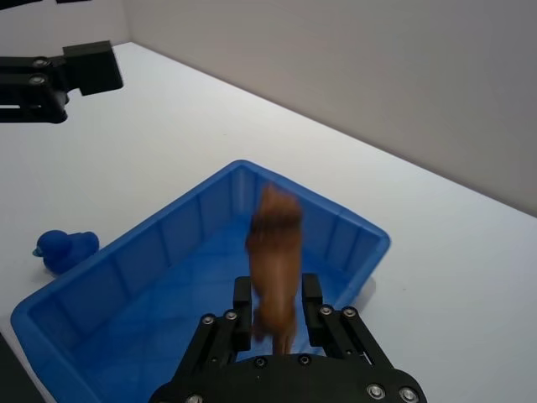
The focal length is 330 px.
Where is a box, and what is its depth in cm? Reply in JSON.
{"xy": [369, 236], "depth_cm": 29.5}
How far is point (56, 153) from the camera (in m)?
0.477
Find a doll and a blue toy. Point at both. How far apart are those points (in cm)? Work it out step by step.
Doll: at (276, 253), depth ≈ 16.3 cm
Blue toy: at (63, 248), depth ≈ 31.1 cm
Offset across the image ≈ 19.8 cm
Depth offset = 31.1 - 16.3 = 14.8 cm
Total distance = sqrt(offset across the image^2 + depth offset^2) = sqrt(19.8^2 + 14.8^2) = 24.7 cm
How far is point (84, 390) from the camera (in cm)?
18.6
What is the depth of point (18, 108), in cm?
12.7
